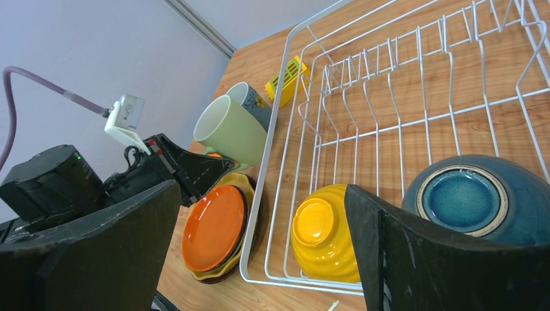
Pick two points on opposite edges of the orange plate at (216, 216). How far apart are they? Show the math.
Real size ≈ 14.8 cm
Edges: (198, 270), (227, 185)
Apparent size = √((227 - 198)² + (270 - 185)²) = 90 px
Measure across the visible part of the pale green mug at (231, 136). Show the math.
Real size ≈ 7.5 cm
Edges: (219, 154), (248, 112)
Apparent size = √((248 - 219)² + (154 - 112)²) = 51 px
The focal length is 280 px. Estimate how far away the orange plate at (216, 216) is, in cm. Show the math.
Depth = focal length · real size / apparent size = 280 · 14.8 / 90 = 46.0 cm
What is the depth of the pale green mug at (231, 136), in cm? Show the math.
Depth = focal length · real size / apparent size = 280 · 7.5 / 51 = 41.2 cm
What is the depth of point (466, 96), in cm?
34.6
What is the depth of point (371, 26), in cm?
52.9
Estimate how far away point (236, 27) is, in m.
0.82
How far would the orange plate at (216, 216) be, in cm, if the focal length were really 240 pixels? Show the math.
Depth = focal length · real size / apparent size = 240 · 14.8 / 90 = 39.5 cm
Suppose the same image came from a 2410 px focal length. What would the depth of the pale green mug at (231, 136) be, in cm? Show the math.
Depth = focal length · real size / apparent size = 2410 · 7.5 / 51 = 354.4 cm
